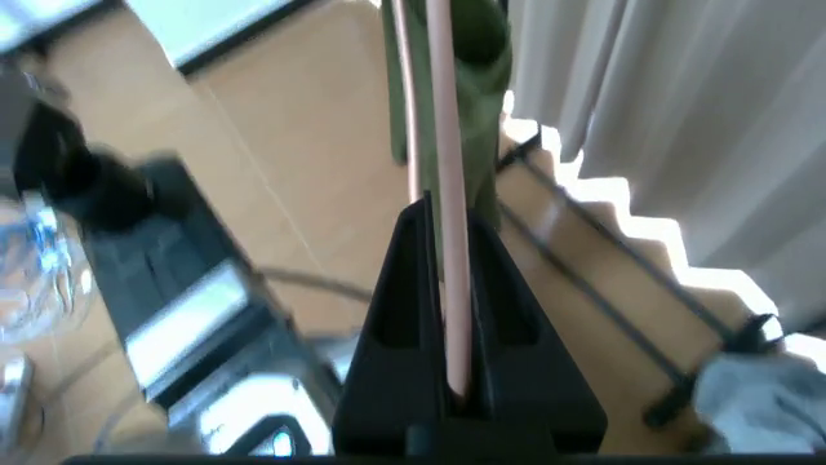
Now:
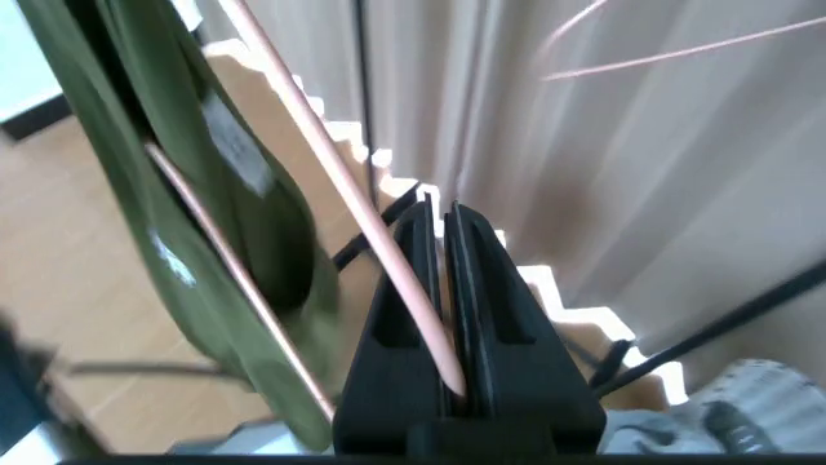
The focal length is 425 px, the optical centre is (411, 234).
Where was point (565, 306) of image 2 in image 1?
[693, 265]
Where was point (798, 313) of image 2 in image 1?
out of view
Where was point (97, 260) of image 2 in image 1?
[244, 178]
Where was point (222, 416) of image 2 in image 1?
[339, 323]
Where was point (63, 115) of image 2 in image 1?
[222, 52]
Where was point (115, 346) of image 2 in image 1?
[256, 252]
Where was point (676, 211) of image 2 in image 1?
out of view
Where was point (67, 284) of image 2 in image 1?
[222, 197]
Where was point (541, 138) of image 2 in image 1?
[697, 66]
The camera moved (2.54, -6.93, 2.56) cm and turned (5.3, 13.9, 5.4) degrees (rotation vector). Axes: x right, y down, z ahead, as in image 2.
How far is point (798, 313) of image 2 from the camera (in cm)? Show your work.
Match in image 1: out of view, so can't triangulate
Depth by eye ≈ 69.9 cm
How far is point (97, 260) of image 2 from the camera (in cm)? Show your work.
Match in image 1: (244, 178)
Lens distortion: small
Corrected for the turn = (244, 178) rotated by (-5.3, -13.9, -5.4) degrees = (108, 236)
Disparity in y = 236 − 260 = -24 px
Pixels from centre = 236 − 234 = 2 px
Depth = (focal length × move down − pixels from centre × move ahead) / disparity = (425 × (-6.93) − 2 × 2.56) / (-24) = (-2945.25 − 5.12) / (-24) = -2950.37 / (-24) = 122.9 cm
